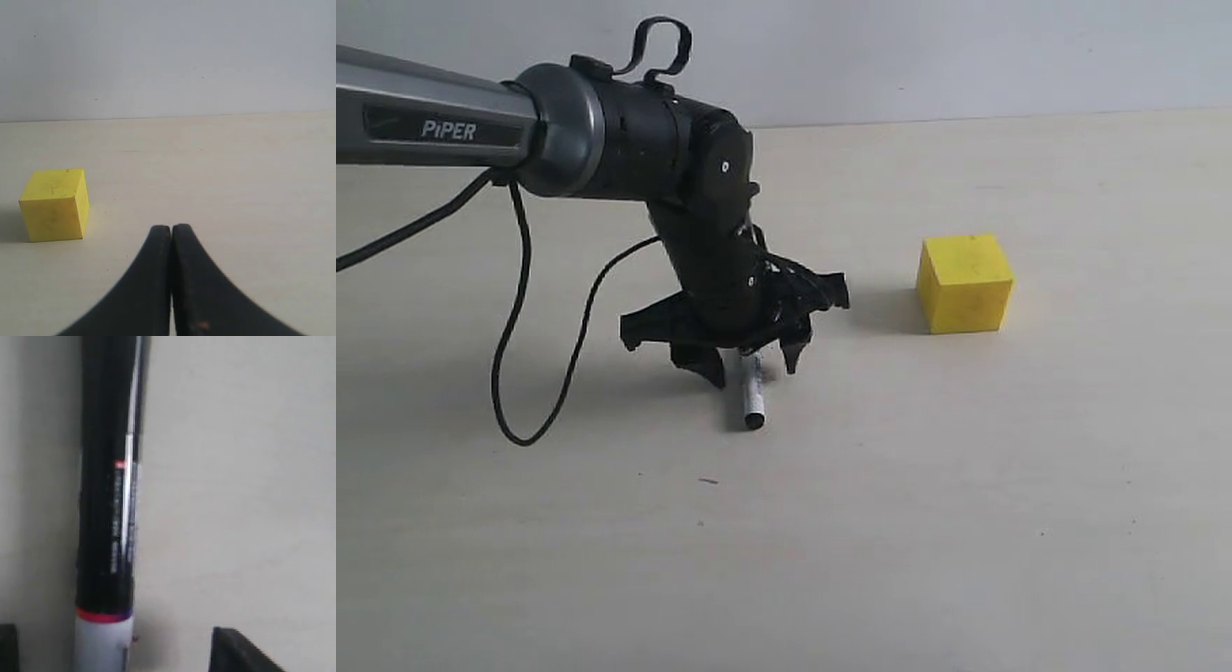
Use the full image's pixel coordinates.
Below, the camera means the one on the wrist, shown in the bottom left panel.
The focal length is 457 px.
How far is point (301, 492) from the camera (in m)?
0.124
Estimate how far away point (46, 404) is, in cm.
10.9
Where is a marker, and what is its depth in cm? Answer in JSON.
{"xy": [107, 551], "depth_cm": 10.5}
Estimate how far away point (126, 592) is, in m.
0.109
